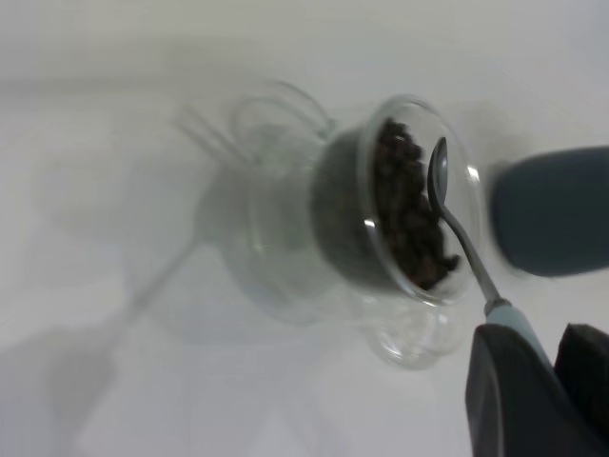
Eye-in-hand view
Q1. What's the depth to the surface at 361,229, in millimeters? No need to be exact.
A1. 225

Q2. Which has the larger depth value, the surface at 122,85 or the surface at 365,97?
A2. surface at 365,97

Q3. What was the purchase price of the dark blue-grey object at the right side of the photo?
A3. The price of that object cannot be determined from the photo.

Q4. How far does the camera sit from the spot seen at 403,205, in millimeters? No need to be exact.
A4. 248

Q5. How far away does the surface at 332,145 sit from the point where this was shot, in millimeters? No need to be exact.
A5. 252

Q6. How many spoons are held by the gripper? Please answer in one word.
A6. One

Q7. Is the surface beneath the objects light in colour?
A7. Yes, it is light-coloured.

